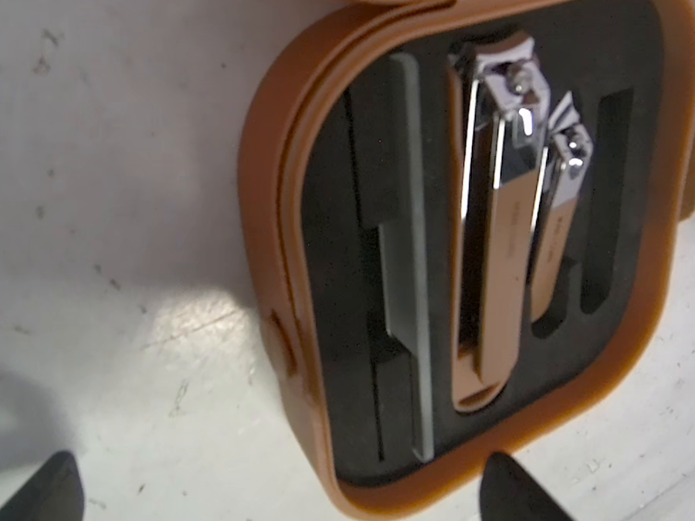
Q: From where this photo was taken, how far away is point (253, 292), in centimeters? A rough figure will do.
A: 11 cm
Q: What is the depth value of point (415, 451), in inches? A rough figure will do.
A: 5 in
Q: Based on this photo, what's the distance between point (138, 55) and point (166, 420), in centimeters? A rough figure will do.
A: 7 cm
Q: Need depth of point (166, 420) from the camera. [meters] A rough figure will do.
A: 0.11 m
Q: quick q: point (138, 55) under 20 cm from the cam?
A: yes
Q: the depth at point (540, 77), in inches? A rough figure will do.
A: 4 in
